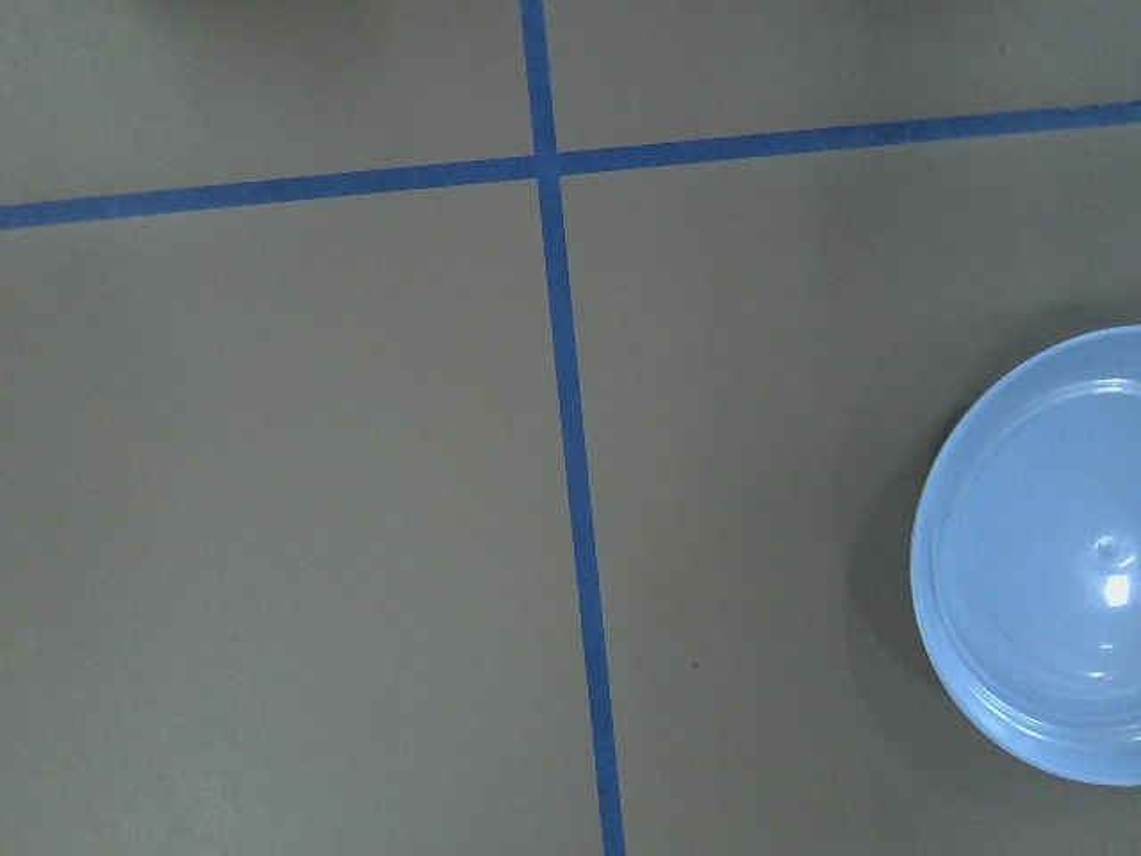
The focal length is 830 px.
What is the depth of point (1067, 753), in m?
0.37
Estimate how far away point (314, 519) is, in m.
0.37
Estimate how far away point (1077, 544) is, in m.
0.38
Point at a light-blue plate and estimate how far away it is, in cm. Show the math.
Location: (1052, 573)
Edge pixels: (1025, 362), (1025, 760)
Span in the image = 760 − 362 = 398 px
Actual span ≈ 17.7 cm
Depth = focal length × actual span / span in the image = 830 × 17.7 / 398 = 36.9 cm
